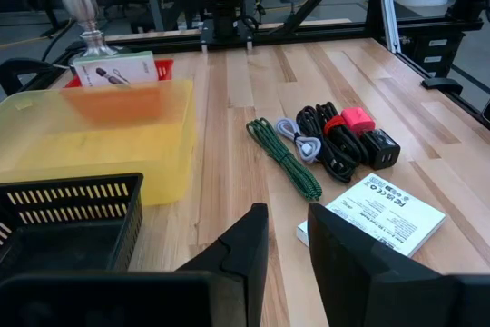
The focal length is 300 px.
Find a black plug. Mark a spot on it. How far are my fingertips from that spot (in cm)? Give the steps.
Where the fingertips would meet: pixel (290, 217), depth: about 11.0 cm
Black plug: pixel (383, 148), depth: about 33.5 cm
Forward = object depth - fingertip depth = 33.5 - 11.0 = 22.5 cm
Right of the fingertips: about 12.7 cm
Down from the fingertips: about -3.9 cm
Straight-line distance = sqrt(forward^2 + right^2 + down^2) = sqrt(22.5^2 + 12.7^2 + (-3.9)^2) = 26.1 cm
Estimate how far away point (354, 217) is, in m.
0.28
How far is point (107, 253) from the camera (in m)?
0.28
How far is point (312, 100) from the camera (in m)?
0.50
